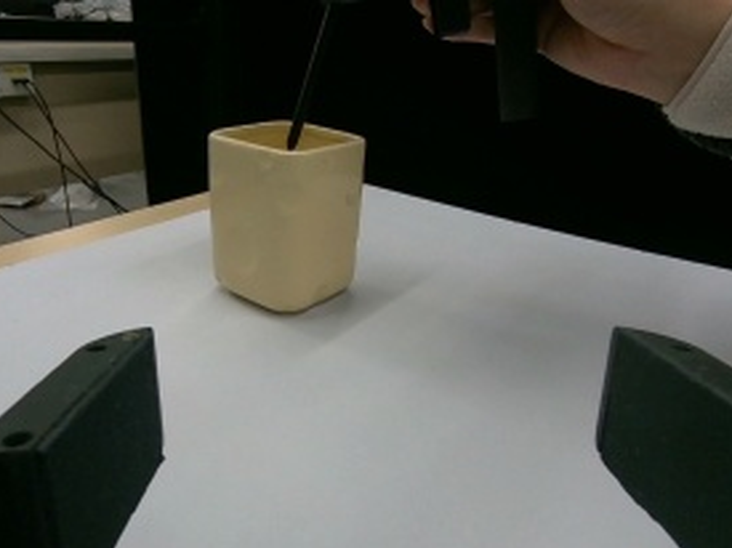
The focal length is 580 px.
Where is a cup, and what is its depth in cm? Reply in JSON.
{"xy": [286, 192], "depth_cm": 34.6}
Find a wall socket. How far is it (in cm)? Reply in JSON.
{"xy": [9, 73], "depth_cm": 139.1}
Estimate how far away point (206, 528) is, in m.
0.23
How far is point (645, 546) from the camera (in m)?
0.24
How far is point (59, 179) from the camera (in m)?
1.57
